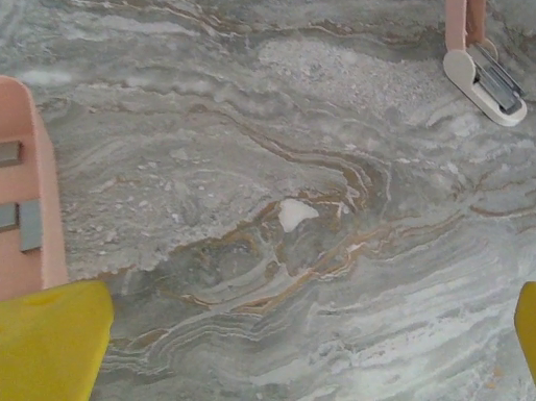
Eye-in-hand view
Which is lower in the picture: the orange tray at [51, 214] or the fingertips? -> the fingertips
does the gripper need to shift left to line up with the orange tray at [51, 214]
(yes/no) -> yes
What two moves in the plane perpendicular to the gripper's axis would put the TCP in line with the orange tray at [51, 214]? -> left: 0.12 m, down: 0.03 m
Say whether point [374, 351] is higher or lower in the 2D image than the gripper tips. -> lower
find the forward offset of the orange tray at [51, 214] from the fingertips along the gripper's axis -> approximately 0.08 m
